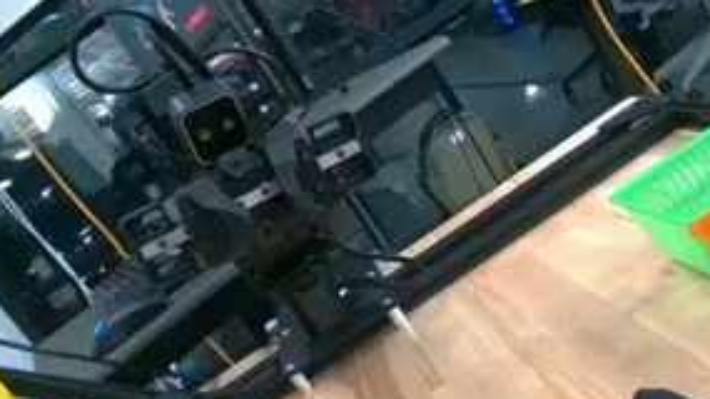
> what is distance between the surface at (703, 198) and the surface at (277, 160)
My estimate is 0.291 m.
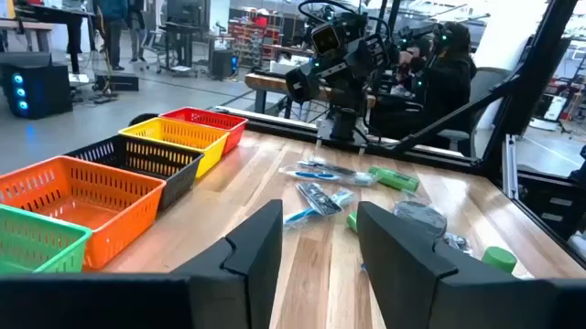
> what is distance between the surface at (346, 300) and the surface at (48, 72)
My estimate is 3.850 m.
